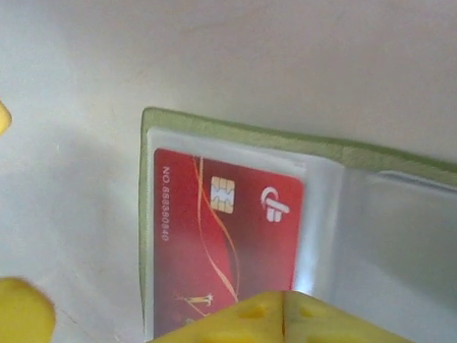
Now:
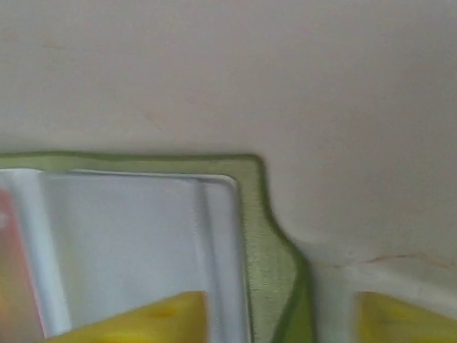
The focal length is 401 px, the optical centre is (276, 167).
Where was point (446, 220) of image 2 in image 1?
out of view
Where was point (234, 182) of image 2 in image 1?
out of view
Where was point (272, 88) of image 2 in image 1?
out of view
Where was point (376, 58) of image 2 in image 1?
out of view
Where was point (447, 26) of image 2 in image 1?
out of view
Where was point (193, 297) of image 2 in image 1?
on the gripper
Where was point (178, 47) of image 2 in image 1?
out of view
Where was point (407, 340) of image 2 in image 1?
on the gripper
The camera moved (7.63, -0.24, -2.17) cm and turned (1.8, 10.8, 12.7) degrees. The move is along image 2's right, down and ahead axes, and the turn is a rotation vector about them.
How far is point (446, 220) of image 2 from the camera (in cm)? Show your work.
Match in image 1: out of view, so can't triangulate
Depth by eye ~ 9.8 cm
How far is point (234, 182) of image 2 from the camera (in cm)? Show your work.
Match in image 1: out of view, so can't triangulate
Depth by eye ~ 11.8 cm
